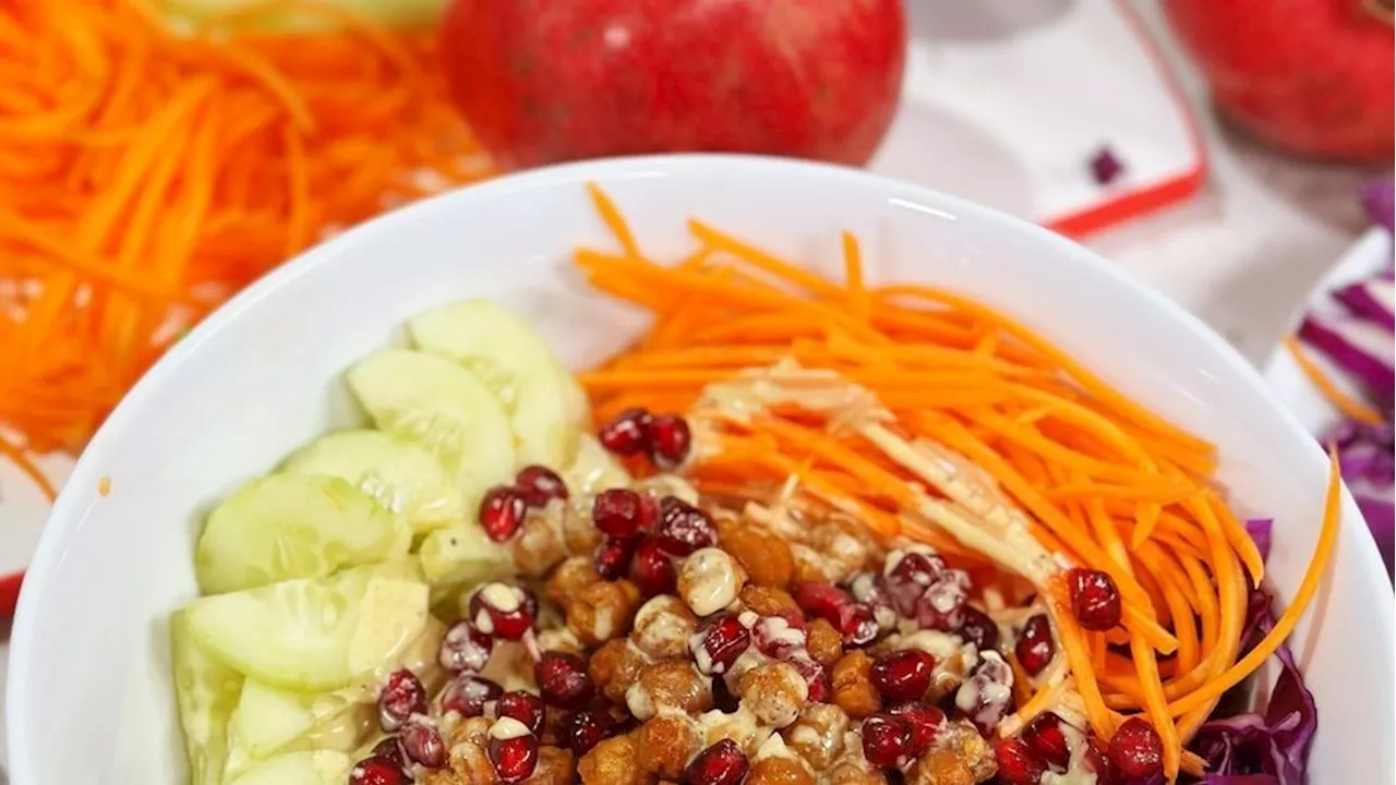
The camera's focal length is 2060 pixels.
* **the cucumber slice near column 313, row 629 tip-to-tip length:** 42mm
